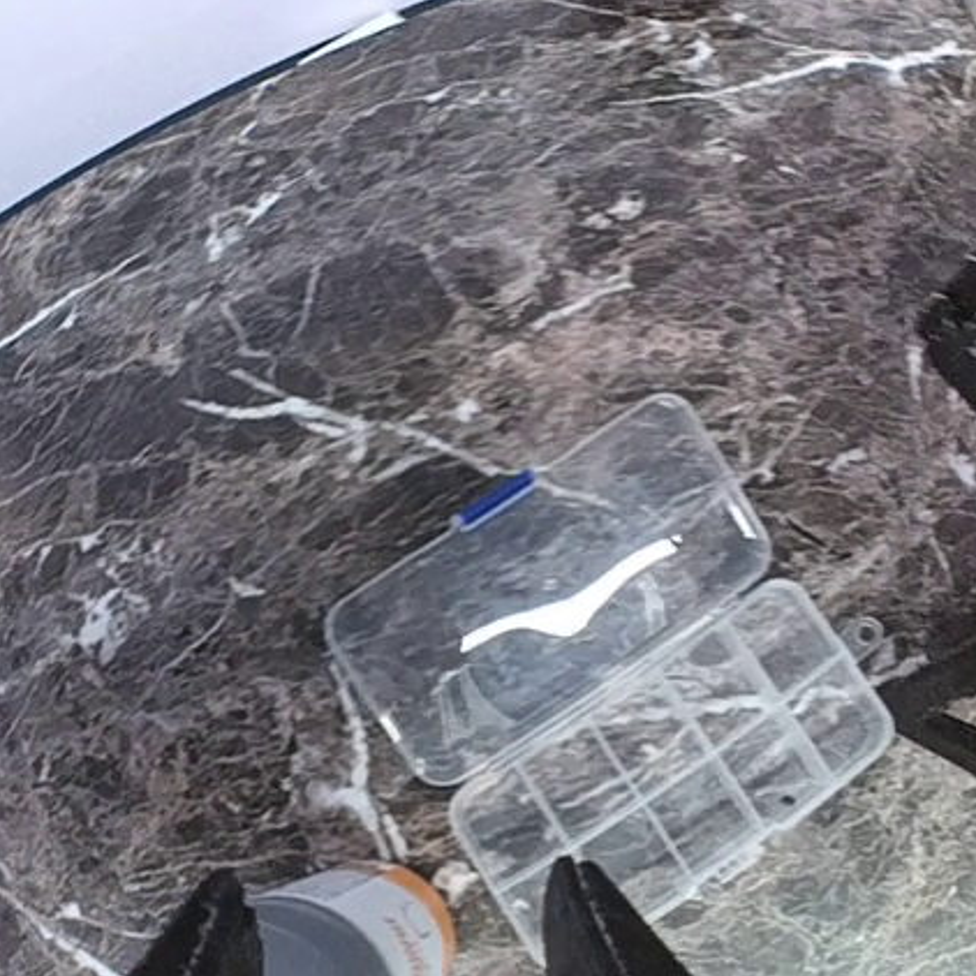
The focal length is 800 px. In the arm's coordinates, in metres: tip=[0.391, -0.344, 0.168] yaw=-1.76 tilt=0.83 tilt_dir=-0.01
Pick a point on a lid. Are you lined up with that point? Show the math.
Lid: at (614, 549)
Spot straight below the gripper: (500, 836)
Gap right in the image ≈ 0.043 m
Gap up in the image ≈ 0.090 m
Image right, in the arm's axes = (cos(yaw), sin(yaw)) = (cos(-1.76), sin(-1.76)) = (-0.188, -0.982)
Image up, in the arm's axes = (-sin(yaw), cos(yaw)) = (0.982, -0.188)
Move = gap right × image right + gap up × image up = 0.043 × (-0.188, -0.982) + 0.090 × (0.982, -0.188) = (0.080, -0.059) m
Goal = tip + move = (0.391, -0.344) + (0.080, -0.059) = (0.471, -0.403) m
Length of the move = √(0.080² + (-0.059)²) = 0.099 m
Lined up (within 0.02 m)? 0.099 ≥ 0.02, so no
